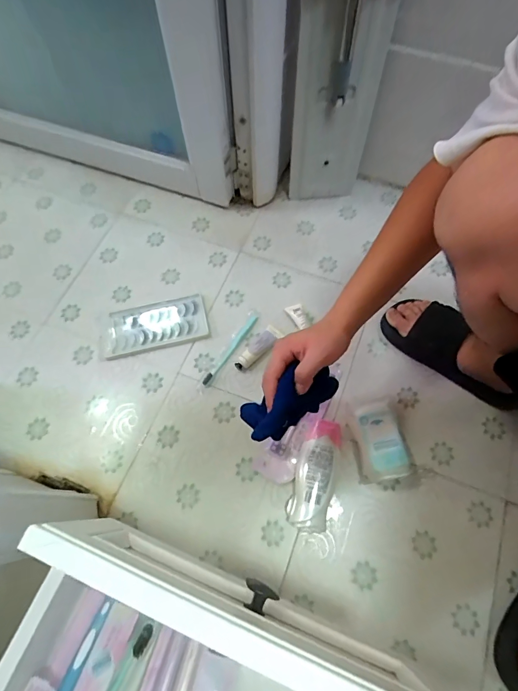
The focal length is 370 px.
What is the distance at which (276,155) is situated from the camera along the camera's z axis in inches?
29.54

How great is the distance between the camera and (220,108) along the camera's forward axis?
908mm

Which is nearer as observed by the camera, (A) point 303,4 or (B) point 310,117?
(A) point 303,4

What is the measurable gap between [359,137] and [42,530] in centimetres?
79.5

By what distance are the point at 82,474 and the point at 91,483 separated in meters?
0.023

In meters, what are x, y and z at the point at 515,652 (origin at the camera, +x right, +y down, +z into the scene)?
(0.343, 0.409, 0.489)

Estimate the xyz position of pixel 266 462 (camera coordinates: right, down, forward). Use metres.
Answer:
(0.012, 0.196, 0.614)

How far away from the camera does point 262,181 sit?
2.559 feet

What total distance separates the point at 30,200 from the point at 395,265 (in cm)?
81.8

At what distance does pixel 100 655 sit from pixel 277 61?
797 mm

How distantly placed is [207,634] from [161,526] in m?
0.379

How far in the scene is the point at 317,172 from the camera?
0.771m

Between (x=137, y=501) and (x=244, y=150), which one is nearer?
(x=137, y=501)

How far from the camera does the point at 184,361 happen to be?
69.5 cm

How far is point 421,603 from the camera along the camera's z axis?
1.773 feet

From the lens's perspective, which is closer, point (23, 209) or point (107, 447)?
point (107, 447)

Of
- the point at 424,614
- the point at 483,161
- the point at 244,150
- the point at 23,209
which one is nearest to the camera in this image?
the point at 483,161

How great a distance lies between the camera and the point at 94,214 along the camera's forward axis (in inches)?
32.34

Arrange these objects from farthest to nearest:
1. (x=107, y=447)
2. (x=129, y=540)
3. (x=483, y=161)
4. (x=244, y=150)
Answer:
1. (x=244, y=150)
2. (x=107, y=447)
3. (x=129, y=540)
4. (x=483, y=161)

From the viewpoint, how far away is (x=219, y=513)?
594 mm

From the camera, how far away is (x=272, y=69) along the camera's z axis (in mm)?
606

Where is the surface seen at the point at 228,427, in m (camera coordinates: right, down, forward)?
(-0.052, 0.141, 0.631)

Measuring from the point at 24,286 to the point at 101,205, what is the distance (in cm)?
25.0
